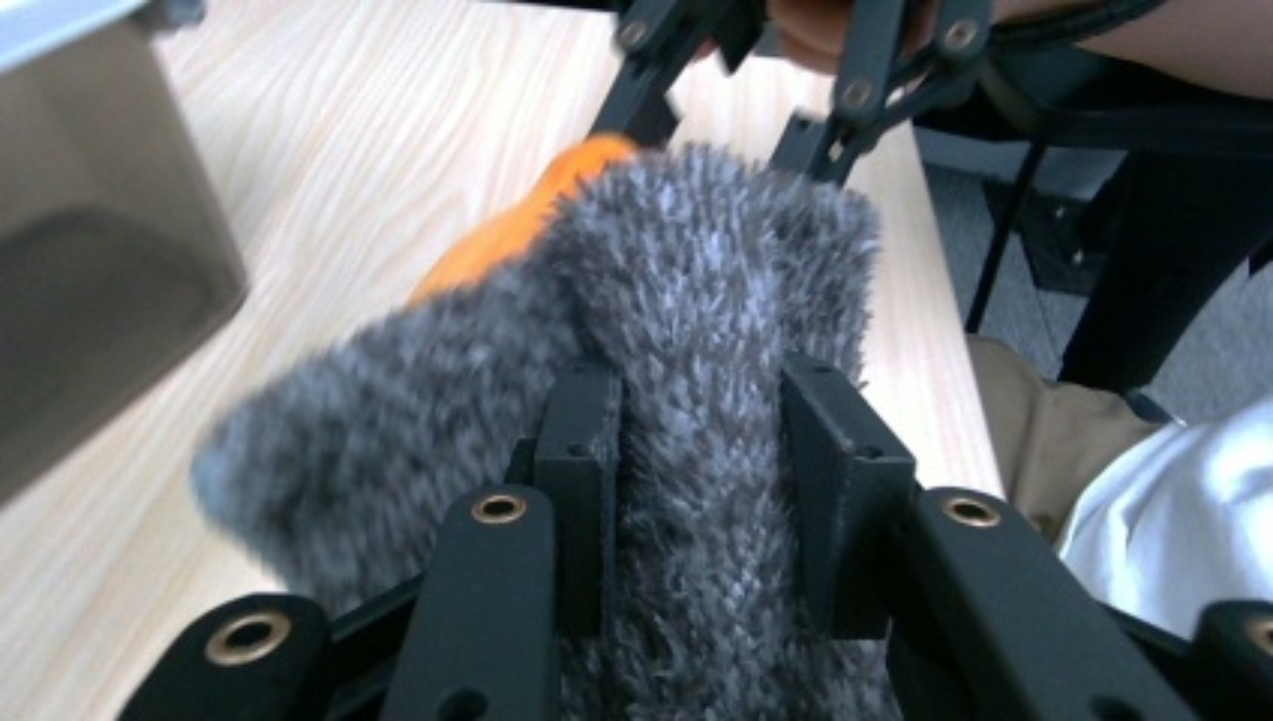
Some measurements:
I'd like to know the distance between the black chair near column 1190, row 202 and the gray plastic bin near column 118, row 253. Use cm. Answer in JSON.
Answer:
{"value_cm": 51.5}
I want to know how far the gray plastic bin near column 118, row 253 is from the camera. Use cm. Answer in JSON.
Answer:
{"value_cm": 20.8}
